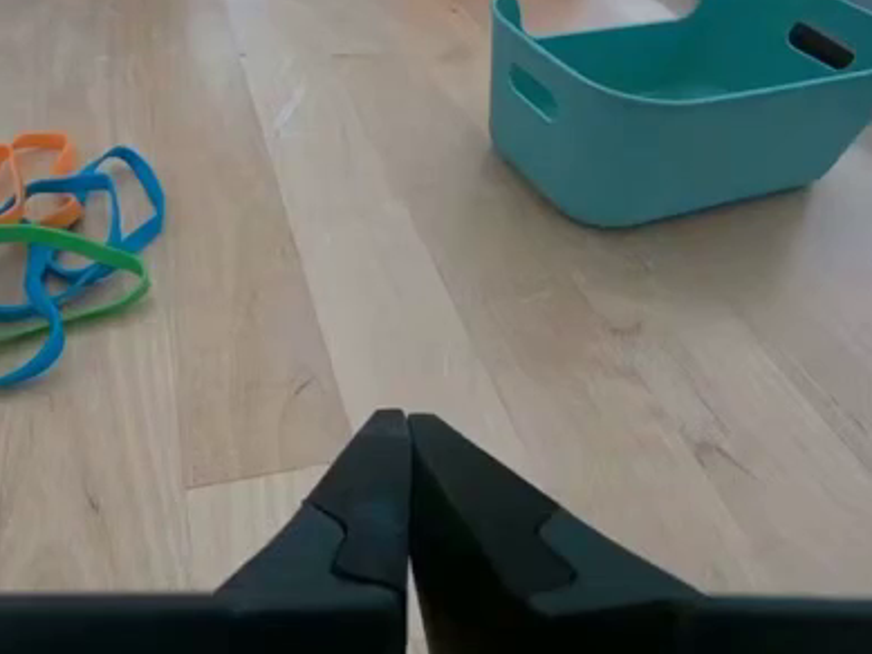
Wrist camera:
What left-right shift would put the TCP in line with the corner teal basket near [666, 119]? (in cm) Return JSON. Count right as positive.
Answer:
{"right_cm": 9.4}
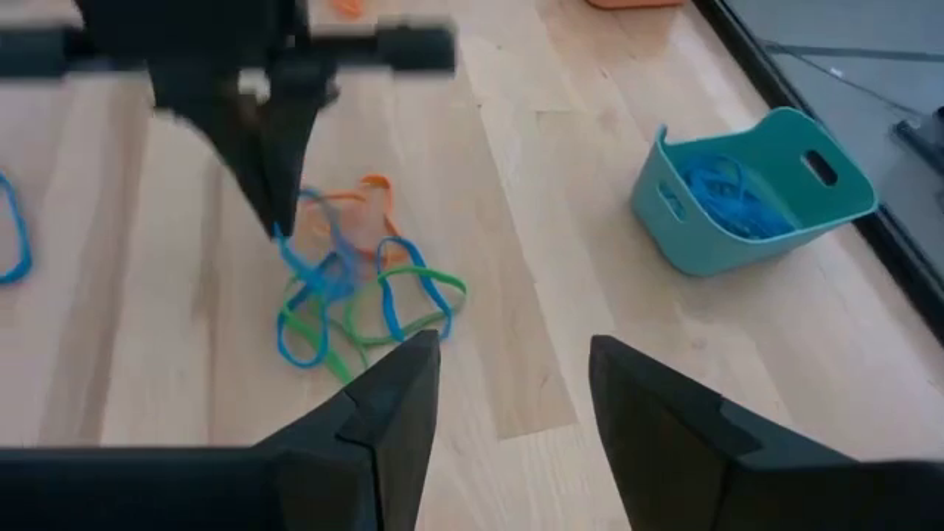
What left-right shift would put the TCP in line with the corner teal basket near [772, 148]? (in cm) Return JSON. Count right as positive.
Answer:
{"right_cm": 22.9}
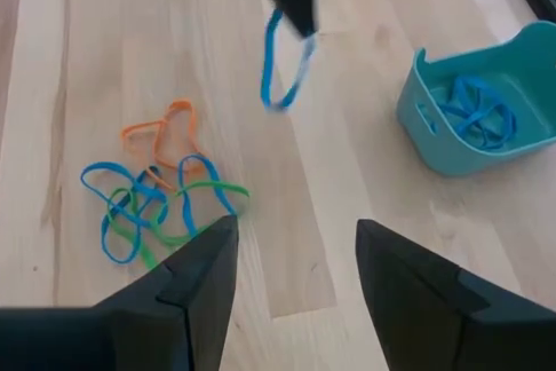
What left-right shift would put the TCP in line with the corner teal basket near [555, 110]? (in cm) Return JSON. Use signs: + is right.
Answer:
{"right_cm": 24.7}
